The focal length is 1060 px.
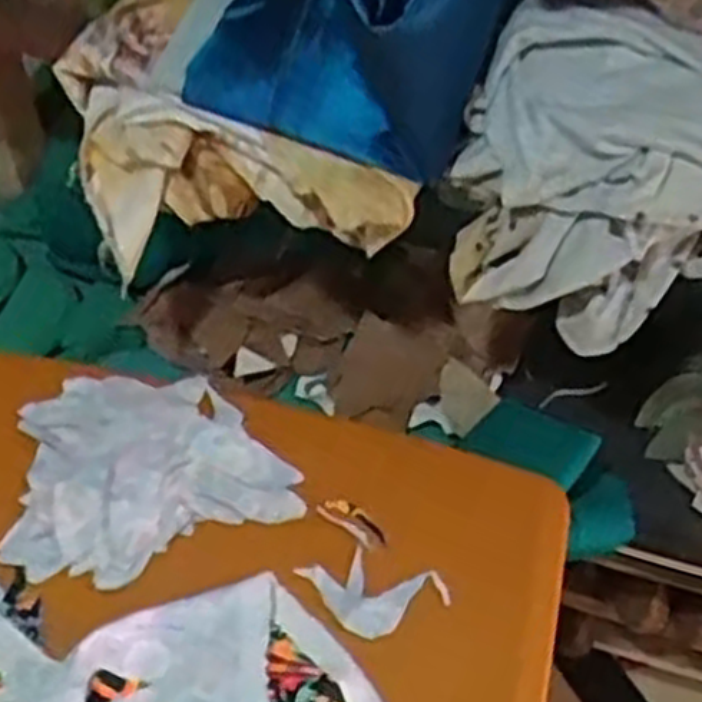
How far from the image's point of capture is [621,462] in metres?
0.88

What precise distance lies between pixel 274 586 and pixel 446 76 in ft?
1.11

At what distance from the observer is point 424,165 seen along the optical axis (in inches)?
28.25

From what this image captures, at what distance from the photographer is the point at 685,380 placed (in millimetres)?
881

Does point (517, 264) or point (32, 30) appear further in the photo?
point (32, 30)

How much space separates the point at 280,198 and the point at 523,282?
0.570 ft

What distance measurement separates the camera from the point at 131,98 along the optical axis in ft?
2.42

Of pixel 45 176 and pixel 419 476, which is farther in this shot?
pixel 45 176

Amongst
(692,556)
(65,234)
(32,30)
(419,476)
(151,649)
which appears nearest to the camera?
(151,649)

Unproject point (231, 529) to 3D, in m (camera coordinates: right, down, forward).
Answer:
(-0.081, 0.121, 0.720)

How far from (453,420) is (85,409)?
0.990 feet

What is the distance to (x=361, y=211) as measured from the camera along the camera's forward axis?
0.71 metres

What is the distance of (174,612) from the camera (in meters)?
0.66

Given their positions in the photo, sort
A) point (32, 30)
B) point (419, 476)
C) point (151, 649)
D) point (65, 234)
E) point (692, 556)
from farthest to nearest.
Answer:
point (65, 234)
point (32, 30)
point (692, 556)
point (419, 476)
point (151, 649)

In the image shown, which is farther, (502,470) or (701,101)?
(502,470)

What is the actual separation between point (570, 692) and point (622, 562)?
56.5 cm

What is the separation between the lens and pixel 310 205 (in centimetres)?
72.5

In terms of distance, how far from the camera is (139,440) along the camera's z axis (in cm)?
76.0

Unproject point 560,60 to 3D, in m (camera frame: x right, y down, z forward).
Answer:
(0.132, -0.180, 0.677)

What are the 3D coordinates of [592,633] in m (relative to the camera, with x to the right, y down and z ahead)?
(0.281, 0.330, 1.197)

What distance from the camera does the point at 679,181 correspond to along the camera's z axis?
2.077 feet

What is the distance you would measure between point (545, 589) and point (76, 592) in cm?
32.1

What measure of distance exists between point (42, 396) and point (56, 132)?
13.86 inches
